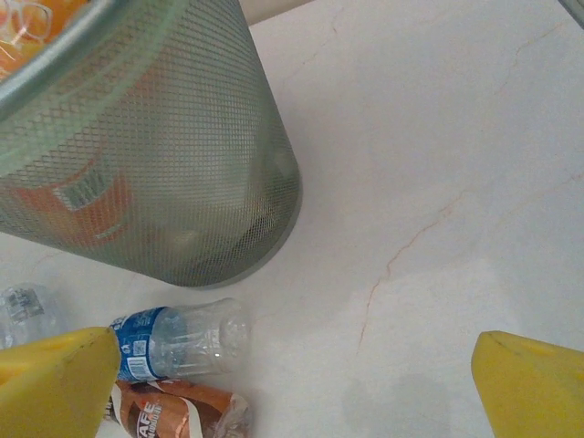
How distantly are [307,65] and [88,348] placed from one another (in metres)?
0.462

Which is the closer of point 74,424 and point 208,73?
point 74,424

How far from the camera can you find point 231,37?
20.2cm

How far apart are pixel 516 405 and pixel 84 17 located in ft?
0.561

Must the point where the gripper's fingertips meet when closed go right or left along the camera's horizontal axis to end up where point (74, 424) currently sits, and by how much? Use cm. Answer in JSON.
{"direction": "left", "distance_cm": 4.8}

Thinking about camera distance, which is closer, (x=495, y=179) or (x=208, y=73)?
(x=208, y=73)

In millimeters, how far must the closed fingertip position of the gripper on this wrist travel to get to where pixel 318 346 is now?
247

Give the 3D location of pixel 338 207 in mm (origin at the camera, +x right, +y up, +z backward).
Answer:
(50, 12, -377)

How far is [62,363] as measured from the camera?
73 mm

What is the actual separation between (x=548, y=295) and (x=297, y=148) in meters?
0.283

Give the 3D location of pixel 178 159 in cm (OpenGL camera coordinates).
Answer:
(-6.0, 3.2, -19.2)

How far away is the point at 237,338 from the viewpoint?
0.328 m

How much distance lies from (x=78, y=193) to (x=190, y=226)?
81 millimetres

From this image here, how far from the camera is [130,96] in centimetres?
15.0

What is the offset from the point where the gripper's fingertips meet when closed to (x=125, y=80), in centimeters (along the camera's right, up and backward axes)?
(-6.8, 8.9, -5.0)

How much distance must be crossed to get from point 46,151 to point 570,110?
433 millimetres

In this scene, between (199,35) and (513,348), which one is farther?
(199,35)

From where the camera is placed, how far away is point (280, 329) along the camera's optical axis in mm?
341

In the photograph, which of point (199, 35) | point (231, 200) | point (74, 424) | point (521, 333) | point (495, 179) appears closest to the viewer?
point (74, 424)

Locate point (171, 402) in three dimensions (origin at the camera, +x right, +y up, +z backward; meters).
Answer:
(-0.096, -0.149, -0.288)

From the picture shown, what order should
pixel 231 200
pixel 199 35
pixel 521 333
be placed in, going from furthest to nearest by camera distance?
1. pixel 521 333
2. pixel 231 200
3. pixel 199 35

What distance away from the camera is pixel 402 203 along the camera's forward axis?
35.8cm

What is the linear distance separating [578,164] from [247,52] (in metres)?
0.312

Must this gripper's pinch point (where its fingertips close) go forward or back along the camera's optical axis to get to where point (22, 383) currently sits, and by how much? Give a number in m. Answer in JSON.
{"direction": "back", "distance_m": 0.030}

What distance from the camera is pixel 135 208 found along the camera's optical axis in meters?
0.199

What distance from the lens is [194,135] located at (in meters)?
0.194

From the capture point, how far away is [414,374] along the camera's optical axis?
0.294 metres
